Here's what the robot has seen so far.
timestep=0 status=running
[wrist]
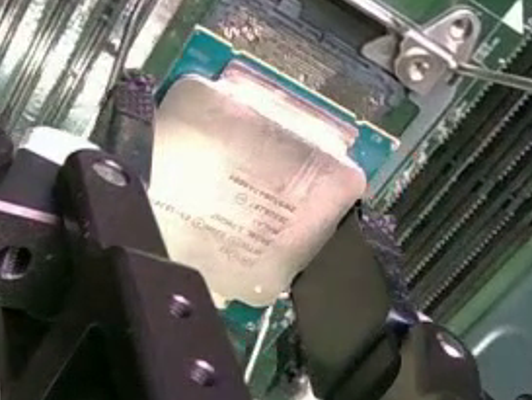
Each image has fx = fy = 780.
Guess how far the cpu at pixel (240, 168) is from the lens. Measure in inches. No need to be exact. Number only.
6

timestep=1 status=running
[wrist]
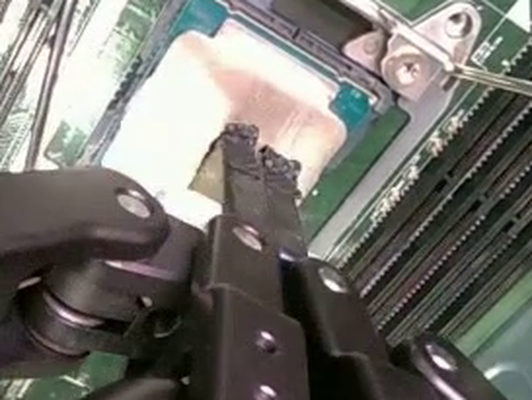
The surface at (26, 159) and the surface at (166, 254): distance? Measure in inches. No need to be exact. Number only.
3

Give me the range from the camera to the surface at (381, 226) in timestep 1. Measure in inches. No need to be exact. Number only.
7

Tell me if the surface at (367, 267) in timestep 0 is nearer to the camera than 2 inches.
No.

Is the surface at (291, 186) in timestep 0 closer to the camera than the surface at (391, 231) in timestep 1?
Yes.

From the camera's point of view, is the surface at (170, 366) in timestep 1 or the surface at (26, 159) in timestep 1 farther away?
surface at (26, 159) in timestep 1

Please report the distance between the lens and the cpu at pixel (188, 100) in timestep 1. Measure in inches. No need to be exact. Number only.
6

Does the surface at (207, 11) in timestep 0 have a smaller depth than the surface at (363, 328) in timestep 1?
No.

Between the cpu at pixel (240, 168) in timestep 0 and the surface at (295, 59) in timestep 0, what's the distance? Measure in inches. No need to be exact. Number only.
2

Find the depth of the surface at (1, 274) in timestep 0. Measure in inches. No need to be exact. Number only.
4

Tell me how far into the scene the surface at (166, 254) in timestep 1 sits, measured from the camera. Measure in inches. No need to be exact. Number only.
4

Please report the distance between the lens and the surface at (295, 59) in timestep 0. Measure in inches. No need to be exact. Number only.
8

